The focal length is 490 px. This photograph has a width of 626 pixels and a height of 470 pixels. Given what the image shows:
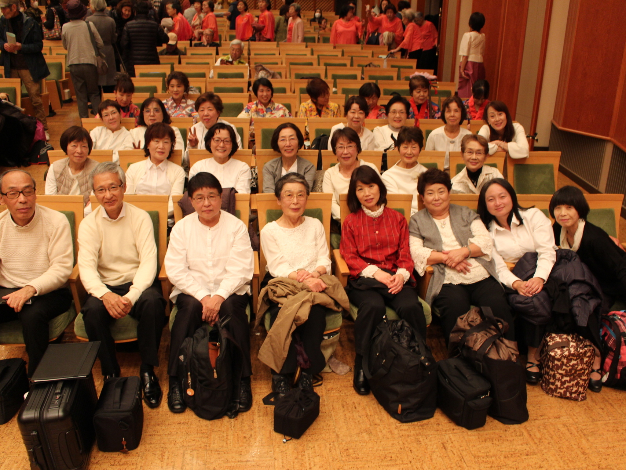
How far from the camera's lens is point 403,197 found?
2907mm

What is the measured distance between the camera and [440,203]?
266cm

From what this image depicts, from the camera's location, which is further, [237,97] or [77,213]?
[237,97]

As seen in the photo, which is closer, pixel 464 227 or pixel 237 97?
pixel 464 227

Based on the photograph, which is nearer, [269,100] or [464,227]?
[464,227]

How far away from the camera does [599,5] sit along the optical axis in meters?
4.65

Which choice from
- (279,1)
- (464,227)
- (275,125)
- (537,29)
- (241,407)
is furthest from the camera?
(279,1)

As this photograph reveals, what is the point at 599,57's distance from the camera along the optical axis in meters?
4.62

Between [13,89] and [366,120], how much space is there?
12.8 feet

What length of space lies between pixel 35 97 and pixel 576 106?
20.0 ft

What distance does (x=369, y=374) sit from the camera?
227 cm

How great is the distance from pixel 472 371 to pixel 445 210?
908 millimetres

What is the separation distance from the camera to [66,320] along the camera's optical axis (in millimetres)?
2433

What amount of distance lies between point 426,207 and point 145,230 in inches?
60.2

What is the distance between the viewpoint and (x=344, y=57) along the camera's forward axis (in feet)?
24.4

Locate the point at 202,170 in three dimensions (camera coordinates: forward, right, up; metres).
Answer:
(3.36, -0.76, 0.44)

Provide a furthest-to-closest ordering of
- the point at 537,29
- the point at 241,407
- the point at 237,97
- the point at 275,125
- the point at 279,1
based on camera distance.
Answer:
1. the point at 279,1
2. the point at 537,29
3. the point at 237,97
4. the point at 275,125
5. the point at 241,407

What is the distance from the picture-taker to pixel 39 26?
5669 millimetres

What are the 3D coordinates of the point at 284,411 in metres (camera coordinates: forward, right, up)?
(2.08, -0.12, -0.75)

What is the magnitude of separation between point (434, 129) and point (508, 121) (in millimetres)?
768

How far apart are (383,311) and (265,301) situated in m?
0.58

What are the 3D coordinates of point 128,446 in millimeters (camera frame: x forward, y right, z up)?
(2015, -755, -862)

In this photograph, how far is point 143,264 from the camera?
8.17 ft
